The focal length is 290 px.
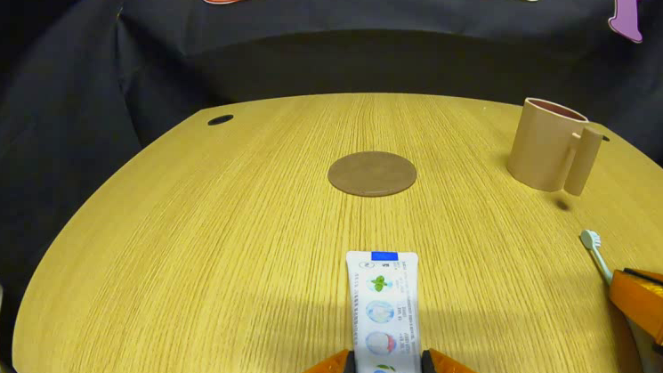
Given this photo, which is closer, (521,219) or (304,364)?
(304,364)

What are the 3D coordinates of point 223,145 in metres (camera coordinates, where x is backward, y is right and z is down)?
(-0.421, -0.168, -0.078)

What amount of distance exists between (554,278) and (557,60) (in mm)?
630

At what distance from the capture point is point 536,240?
18.9cm

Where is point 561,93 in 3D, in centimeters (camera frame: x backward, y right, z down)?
(-50.2, 53.2, -30.5)

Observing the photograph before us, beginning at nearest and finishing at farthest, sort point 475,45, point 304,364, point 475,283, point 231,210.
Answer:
point 304,364
point 475,283
point 231,210
point 475,45

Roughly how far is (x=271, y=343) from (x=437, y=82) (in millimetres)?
627

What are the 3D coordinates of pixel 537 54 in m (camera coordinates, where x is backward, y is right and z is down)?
(-0.461, 0.424, -0.380)

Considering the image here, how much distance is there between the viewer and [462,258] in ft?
0.608

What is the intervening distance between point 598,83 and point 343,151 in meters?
0.709

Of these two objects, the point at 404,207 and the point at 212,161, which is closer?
the point at 404,207

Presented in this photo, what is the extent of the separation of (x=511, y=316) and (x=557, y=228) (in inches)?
4.90

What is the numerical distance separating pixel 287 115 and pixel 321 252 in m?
0.374

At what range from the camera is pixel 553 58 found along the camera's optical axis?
45.3 centimetres

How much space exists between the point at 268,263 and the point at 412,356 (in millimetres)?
132

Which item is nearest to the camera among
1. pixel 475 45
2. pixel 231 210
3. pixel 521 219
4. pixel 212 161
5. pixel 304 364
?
pixel 304 364

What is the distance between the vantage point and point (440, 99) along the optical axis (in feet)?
1.847

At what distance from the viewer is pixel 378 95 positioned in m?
0.588

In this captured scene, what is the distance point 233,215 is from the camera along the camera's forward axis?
260 millimetres

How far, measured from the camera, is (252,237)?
232 millimetres

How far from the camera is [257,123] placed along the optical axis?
1.607ft

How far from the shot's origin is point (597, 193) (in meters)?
0.238

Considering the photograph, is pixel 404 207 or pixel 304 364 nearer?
pixel 304 364
